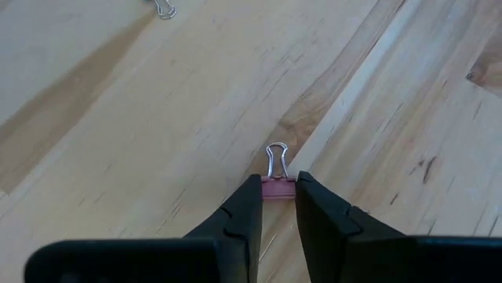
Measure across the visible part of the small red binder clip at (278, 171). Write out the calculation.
Physical size: about 2.2 cm
Opposite edges: (278, 142), (278, 199)
Apparent size = 199 - 142 = 57 px
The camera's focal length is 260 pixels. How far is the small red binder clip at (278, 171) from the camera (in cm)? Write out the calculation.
Distance from the camera = focal length * physical size / apparent size = 260 * 2.2 / 57 = 10.0 cm
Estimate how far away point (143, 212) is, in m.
0.102
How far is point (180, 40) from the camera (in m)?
0.117
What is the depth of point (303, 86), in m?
0.109
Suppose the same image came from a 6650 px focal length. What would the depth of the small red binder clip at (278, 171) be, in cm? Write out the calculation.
Distance from the camera = focal length * physical size / apparent size = 6650 * 2.2 / 57 = 256.7 cm
